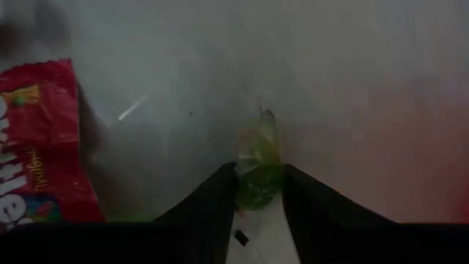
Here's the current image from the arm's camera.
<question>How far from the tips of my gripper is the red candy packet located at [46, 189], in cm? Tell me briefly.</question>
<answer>Something like 8.3 cm.</answer>
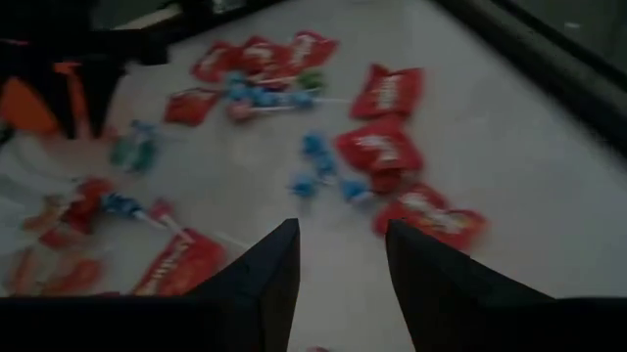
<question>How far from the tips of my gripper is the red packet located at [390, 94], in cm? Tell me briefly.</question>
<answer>Something like 29.0 cm.</answer>
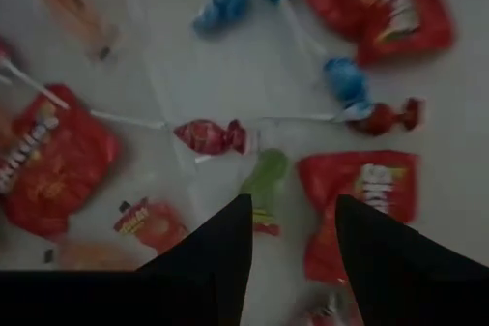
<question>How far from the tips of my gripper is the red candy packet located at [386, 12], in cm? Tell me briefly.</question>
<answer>Something like 12.5 cm.</answer>
